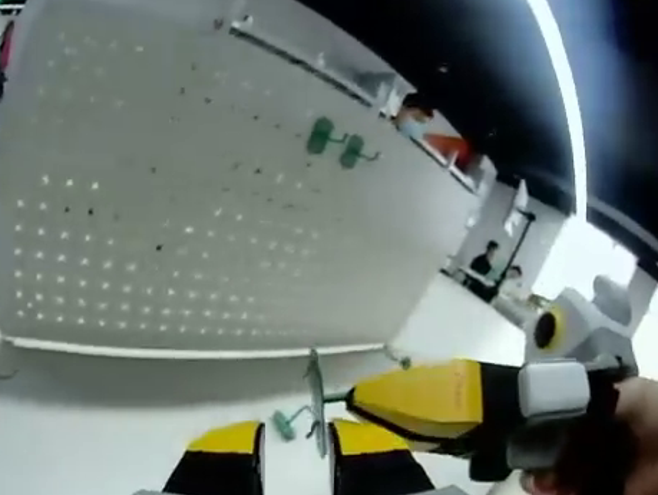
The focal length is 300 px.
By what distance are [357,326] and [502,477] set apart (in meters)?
0.456

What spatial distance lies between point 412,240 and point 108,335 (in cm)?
47.4

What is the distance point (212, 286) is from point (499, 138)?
4.648 metres

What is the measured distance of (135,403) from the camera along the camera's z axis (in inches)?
9.69

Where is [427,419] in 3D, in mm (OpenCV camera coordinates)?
(35, 56, 87)

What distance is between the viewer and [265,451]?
10.92 inches

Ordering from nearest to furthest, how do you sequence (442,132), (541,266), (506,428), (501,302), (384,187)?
(506,428)
(384,187)
(501,302)
(442,132)
(541,266)

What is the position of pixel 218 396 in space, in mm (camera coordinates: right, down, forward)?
(-131, 180, 320)

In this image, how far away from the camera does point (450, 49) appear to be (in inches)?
96.50

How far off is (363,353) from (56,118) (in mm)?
607

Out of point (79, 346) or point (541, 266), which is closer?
point (79, 346)

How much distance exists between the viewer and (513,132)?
340.9cm

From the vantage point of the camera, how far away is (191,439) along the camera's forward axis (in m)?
0.245

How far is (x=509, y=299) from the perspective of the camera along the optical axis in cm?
276.4

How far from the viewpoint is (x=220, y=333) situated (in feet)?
1.204

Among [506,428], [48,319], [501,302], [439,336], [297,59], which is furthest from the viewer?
[501,302]

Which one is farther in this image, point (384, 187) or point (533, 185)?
point (533, 185)

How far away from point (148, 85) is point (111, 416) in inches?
12.60

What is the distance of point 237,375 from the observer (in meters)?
0.372

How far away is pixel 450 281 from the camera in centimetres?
188.7

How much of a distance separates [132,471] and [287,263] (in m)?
0.297

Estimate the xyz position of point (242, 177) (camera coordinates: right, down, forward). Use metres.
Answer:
(-0.085, -0.072, 0.294)
